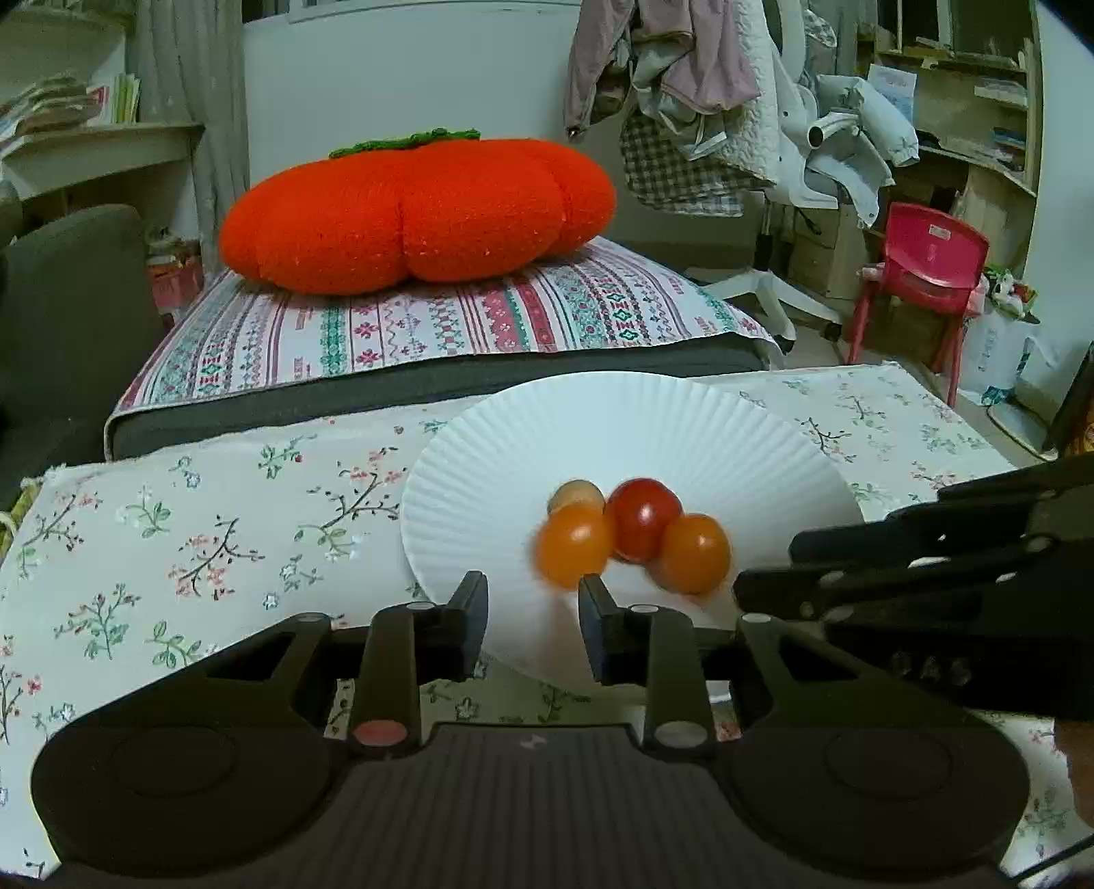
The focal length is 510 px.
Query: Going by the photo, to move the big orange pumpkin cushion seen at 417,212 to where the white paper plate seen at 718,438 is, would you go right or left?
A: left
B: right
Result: B: right
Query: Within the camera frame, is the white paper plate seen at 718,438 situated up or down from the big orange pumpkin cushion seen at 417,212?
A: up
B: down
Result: B: down
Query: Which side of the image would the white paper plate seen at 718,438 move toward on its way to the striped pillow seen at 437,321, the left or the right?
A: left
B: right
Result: A: left
